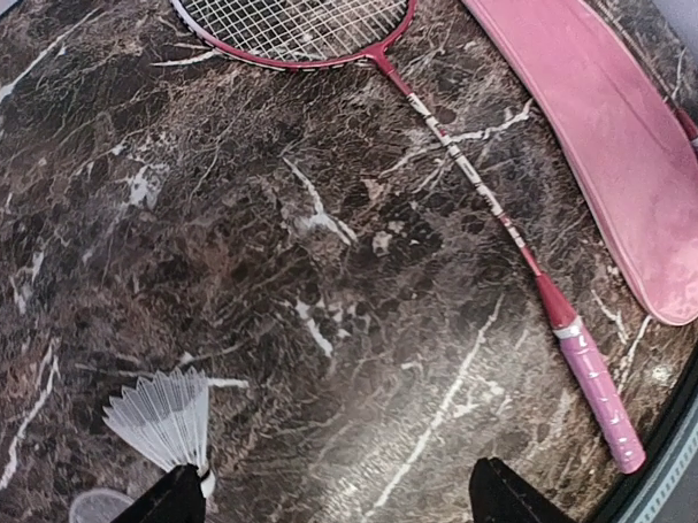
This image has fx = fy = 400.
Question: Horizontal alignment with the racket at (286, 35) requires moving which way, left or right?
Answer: Left

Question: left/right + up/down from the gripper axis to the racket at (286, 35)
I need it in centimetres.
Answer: 3.5 centimetres to the left, 14.7 centimetres up

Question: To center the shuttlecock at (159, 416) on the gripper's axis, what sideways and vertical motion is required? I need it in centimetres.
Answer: 11.0 centimetres to the left, 8.3 centimetres down

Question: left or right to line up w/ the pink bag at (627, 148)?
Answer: Right

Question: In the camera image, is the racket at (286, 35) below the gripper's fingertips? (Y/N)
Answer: N

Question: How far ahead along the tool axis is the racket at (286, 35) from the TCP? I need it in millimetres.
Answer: 238 millimetres

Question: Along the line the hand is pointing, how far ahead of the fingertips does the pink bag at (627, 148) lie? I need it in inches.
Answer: 10.4 inches

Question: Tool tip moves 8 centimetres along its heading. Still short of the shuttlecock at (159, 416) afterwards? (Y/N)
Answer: Y

